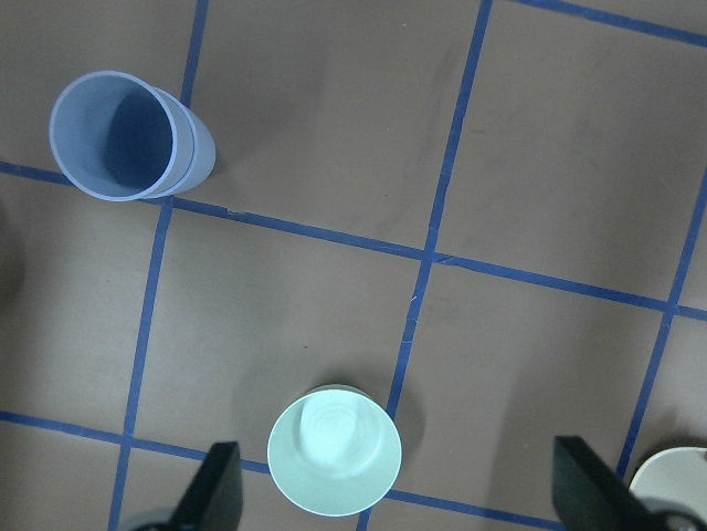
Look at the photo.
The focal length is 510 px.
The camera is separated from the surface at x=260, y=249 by 47.5cm.
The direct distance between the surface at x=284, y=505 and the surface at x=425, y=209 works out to 32.2cm.
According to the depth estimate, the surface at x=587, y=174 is 46.7cm from the camera.
